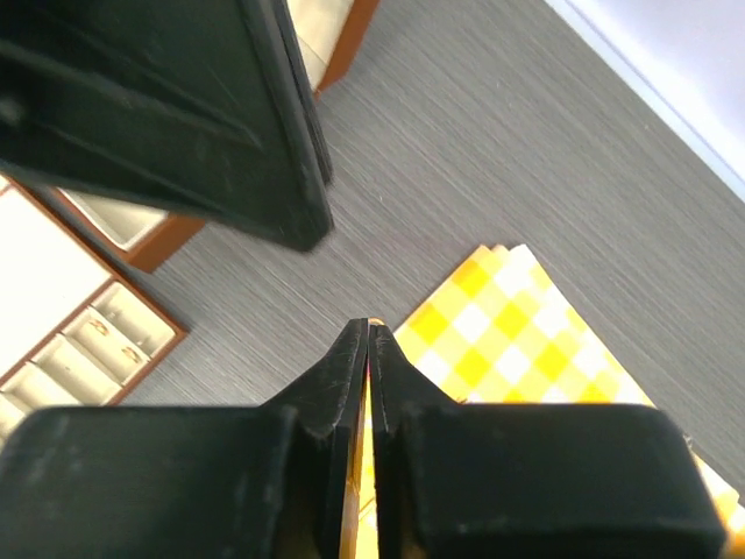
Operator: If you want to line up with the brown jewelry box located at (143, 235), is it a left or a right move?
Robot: left
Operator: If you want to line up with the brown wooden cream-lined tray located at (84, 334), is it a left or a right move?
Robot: left
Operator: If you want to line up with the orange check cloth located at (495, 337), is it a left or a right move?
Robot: right
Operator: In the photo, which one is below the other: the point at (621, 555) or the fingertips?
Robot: the point at (621, 555)
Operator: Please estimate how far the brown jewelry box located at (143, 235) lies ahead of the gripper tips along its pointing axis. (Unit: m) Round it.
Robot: 0.12 m
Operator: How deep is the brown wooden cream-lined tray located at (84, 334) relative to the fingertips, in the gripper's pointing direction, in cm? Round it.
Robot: 9 cm
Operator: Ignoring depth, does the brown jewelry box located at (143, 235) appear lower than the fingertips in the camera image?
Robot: no
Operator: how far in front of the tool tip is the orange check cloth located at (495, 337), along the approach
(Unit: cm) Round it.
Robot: 12 cm
